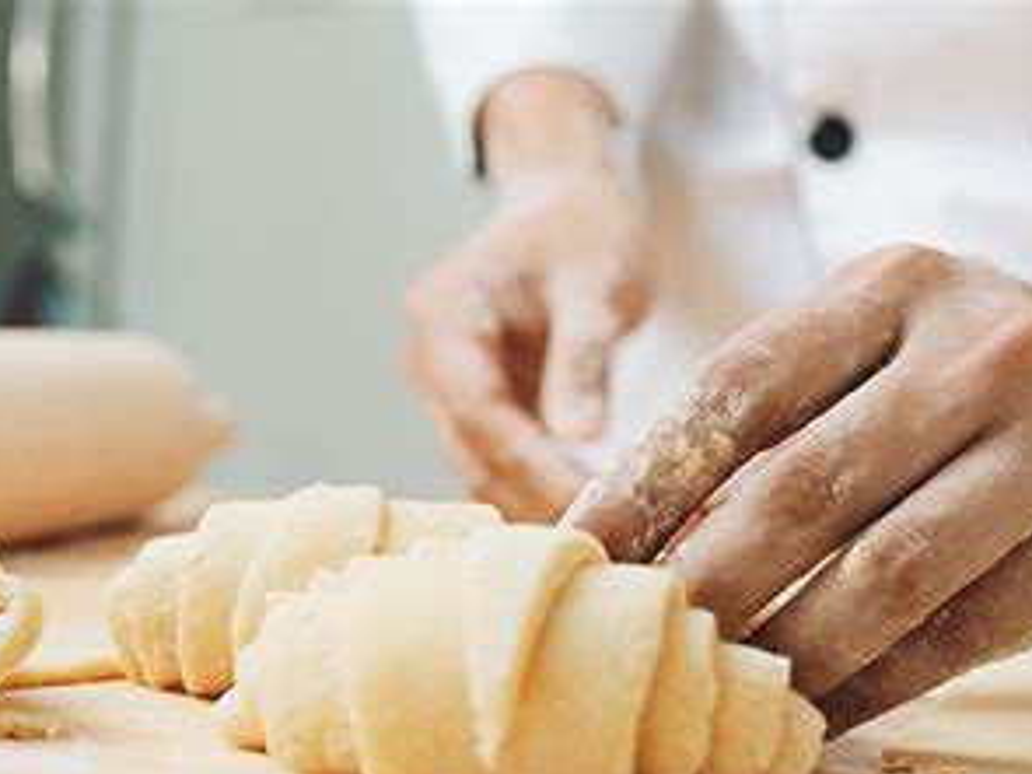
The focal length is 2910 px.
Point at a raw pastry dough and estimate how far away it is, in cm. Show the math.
Position in the image: (519, 681)
Edge pixels: (239, 660), (820, 716)
Apparent size = √((820 - 239)² + (716 - 660)²) = 584 px
Actual size ≈ 12.5 cm
Distance = focal length · actual size / apparent size = 2910 · 12.5 / 584 = 62.3 cm
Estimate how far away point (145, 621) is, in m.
0.74
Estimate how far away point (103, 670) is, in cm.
75.5
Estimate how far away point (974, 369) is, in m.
0.67
